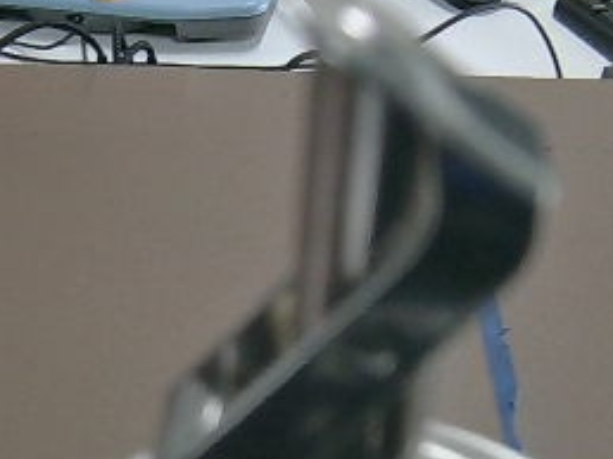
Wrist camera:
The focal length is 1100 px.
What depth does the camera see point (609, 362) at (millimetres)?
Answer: That's 450 mm.
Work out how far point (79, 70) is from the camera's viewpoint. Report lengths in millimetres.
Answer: The depth is 625 mm.
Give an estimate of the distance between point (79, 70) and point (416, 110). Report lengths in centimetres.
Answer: ~51.3 cm
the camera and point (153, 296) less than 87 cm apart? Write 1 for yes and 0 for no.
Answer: 1
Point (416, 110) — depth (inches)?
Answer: Around 5.4 in.
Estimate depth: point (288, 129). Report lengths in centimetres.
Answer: That's 58.6 cm.
